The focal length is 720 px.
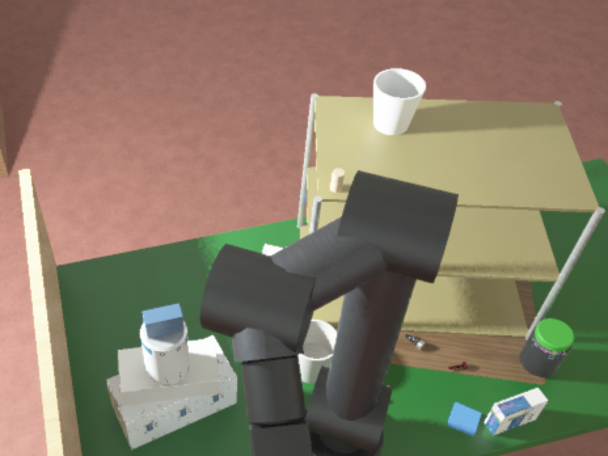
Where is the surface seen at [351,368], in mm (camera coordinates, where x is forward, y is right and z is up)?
(1041, 66, -202)

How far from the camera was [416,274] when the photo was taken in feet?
2.783

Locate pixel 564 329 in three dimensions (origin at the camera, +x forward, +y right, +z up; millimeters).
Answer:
(1363, 462, -183)

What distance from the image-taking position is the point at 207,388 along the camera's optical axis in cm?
119.6

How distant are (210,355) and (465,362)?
1.637ft

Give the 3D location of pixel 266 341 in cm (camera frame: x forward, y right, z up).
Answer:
(81.8, -4.3, -12.9)

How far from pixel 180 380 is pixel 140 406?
8.8 centimetres

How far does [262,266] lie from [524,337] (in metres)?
0.809

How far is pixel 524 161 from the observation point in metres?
1.271

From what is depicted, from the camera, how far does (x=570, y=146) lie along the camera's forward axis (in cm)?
130.7

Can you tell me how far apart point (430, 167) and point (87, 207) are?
1.651 m

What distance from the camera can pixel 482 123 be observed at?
133.3 cm

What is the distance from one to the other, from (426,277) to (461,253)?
53.3cm

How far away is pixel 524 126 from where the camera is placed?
1336 mm

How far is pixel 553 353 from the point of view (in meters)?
1.348

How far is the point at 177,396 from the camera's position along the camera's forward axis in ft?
3.923

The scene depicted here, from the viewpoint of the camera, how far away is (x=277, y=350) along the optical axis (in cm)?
81.8

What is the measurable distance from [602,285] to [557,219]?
18.9cm
